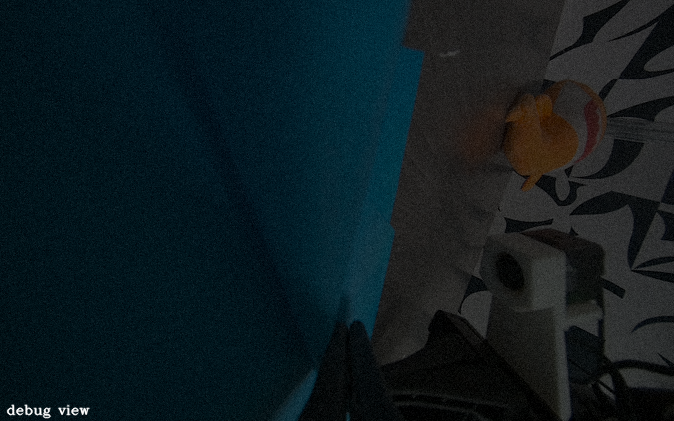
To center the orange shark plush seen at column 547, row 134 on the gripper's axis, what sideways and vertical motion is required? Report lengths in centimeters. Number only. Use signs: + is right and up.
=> (25.5, 2.6)
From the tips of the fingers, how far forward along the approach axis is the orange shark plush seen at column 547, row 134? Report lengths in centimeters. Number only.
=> 23.2
